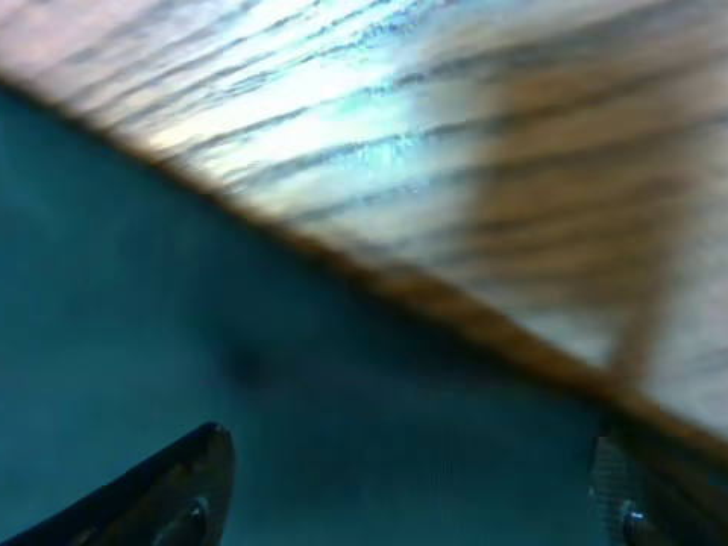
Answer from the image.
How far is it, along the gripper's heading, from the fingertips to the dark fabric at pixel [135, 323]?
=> Roughly 2.0cm.
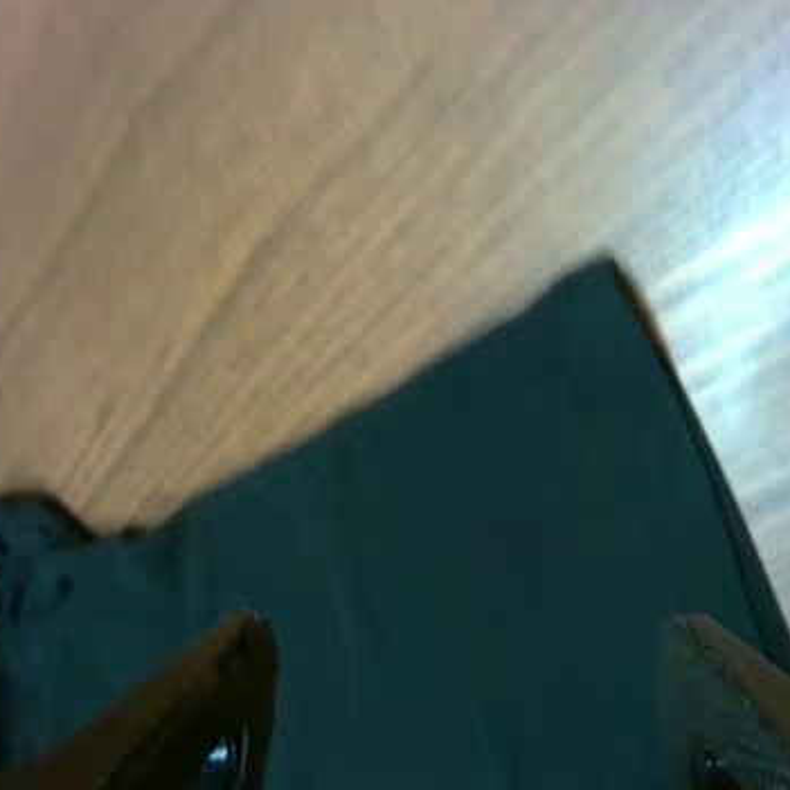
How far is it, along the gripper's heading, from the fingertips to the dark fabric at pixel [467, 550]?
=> Roughly 16.1cm.
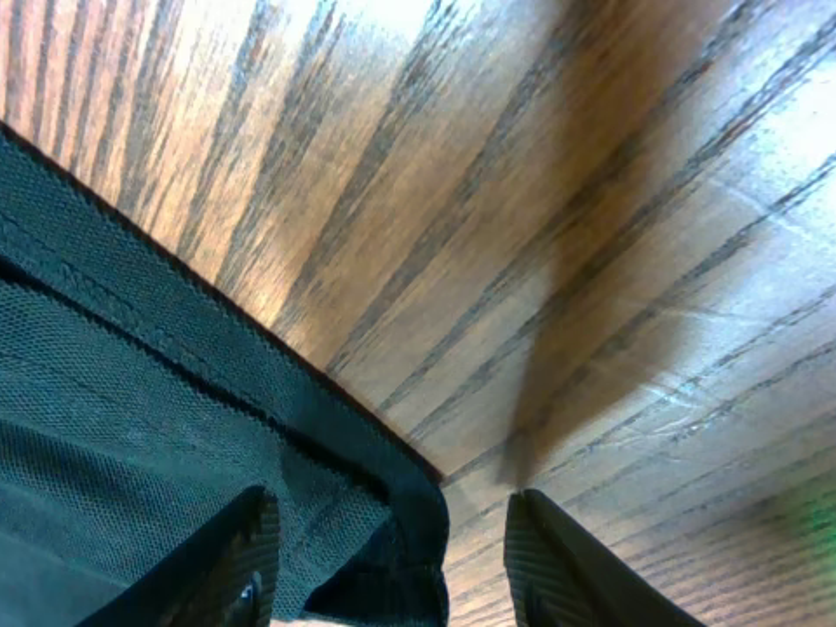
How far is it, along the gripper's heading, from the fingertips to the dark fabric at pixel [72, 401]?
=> Roughly 1.5cm.
